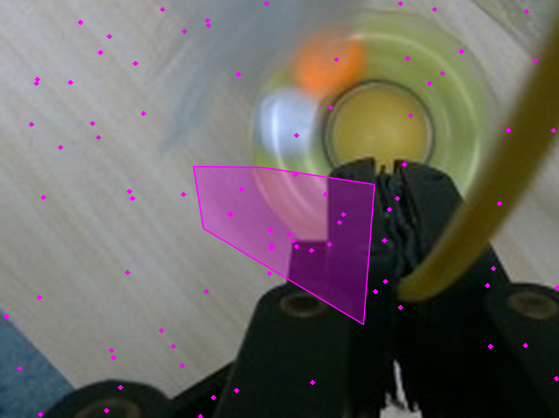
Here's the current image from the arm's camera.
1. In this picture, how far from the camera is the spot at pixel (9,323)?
29.9 centimetres.
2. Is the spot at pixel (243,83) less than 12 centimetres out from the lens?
Nope.
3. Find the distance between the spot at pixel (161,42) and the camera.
24.8 centimetres.
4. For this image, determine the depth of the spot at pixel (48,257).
26.6 centimetres.
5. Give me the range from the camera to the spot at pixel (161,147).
25.6 centimetres.
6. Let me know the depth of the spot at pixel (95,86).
25.3 centimetres.
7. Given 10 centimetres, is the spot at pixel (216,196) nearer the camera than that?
Nope.
